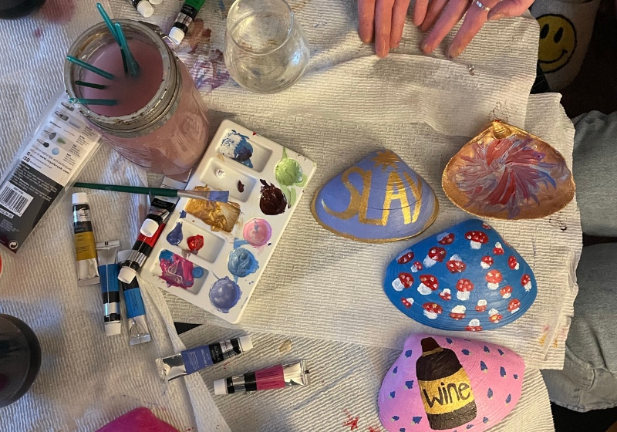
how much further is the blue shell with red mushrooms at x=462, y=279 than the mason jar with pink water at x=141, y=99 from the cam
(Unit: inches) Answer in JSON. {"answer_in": 5}
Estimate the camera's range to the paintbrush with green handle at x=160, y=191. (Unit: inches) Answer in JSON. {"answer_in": 25}
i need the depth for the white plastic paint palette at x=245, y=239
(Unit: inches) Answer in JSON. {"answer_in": 26}
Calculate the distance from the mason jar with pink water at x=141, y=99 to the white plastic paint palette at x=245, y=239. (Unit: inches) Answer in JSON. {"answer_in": 8}
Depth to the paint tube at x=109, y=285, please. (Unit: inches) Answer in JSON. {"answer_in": 25}
